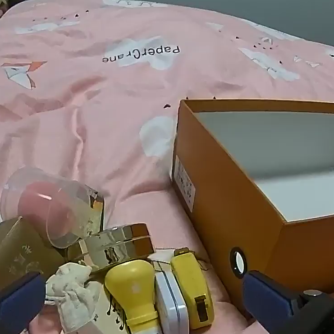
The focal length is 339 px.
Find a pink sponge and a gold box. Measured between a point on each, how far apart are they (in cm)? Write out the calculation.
Pink sponge: at (52, 210), depth ≈ 27.1 cm
Gold box: at (13, 255), depth ≈ 24.1 cm
Gap in the image plane ≈ 4.1 cm
Depth gap = 27.1 - 24.1 = 3.0 cm
Straight-line distance = √(gap in the image plane² + depth gap²) = √(4.1² + 3.0²) = 5.1 cm
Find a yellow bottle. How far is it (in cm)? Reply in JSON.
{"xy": [137, 300], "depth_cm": 24.1}
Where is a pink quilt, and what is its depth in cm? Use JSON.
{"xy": [52, 97], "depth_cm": 46.6}
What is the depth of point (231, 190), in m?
0.272
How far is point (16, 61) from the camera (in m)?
0.581
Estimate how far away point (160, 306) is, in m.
0.235
